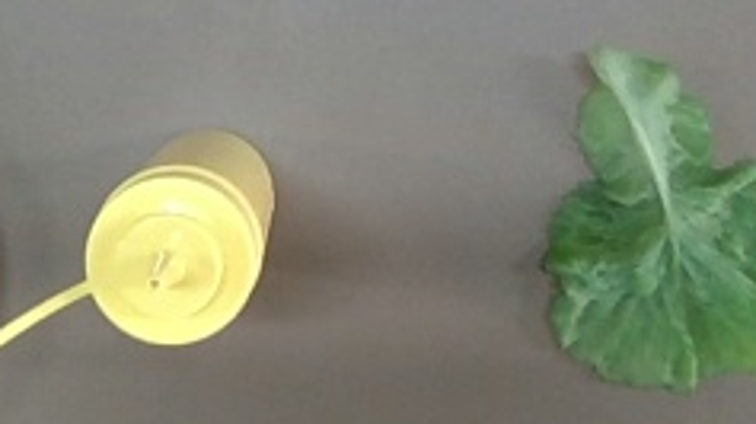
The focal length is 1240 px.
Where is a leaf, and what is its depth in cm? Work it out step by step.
Location: (661, 256)
Opposite edges: (663, 65), (663, 387)
Span in the image = 387 - 65 = 322 px
Real span ≈ 15.6 cm
Depth = focal length * real span / span in the image = 1240 * 15.6 / 322 = 60.1 cm
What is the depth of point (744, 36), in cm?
60.3
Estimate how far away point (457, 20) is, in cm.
60.5
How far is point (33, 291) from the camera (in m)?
0.61
